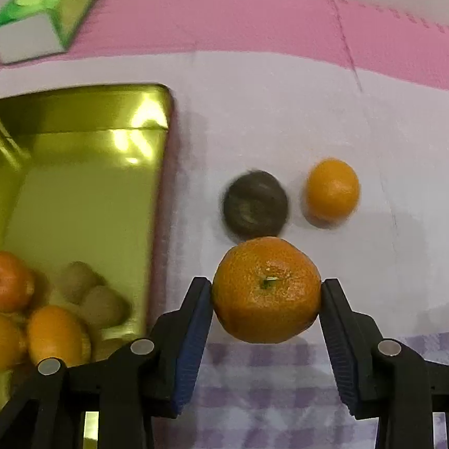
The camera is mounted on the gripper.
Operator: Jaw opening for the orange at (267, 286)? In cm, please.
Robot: 3.7 centimetres.
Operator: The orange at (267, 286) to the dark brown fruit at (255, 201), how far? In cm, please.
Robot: 8.4 centimetres.
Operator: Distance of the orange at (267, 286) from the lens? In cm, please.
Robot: 10.1 centimetres.
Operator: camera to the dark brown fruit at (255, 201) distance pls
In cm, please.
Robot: 18.0 centimetres.
